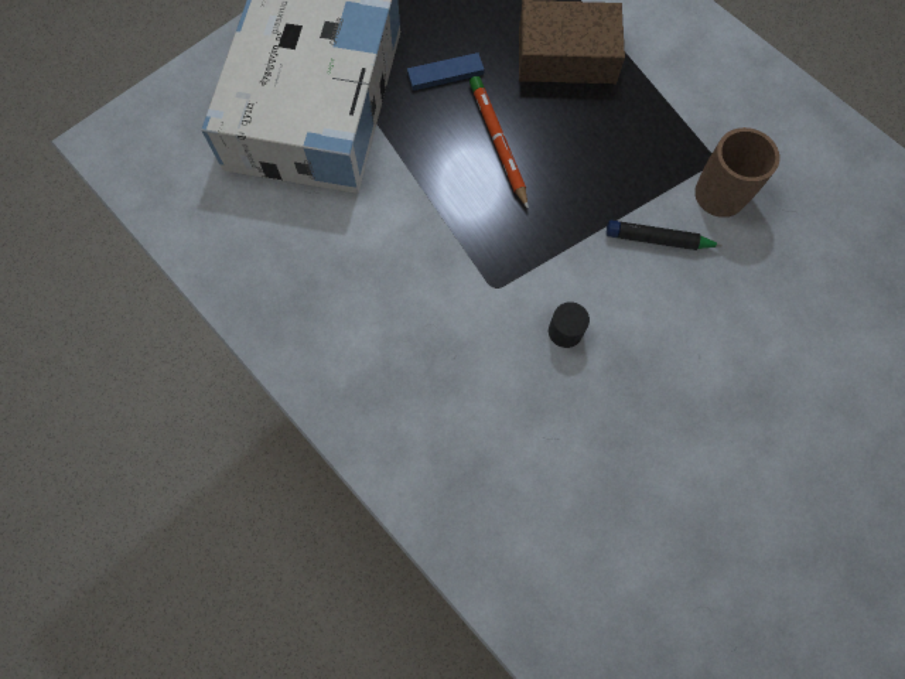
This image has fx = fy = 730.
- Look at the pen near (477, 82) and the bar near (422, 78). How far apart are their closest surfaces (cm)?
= 0.7
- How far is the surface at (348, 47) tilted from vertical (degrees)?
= 90
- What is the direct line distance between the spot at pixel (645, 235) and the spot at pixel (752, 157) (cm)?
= 10.5
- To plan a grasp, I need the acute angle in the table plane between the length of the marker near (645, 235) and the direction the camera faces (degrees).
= 81
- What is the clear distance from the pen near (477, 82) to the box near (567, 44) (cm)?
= 3.3
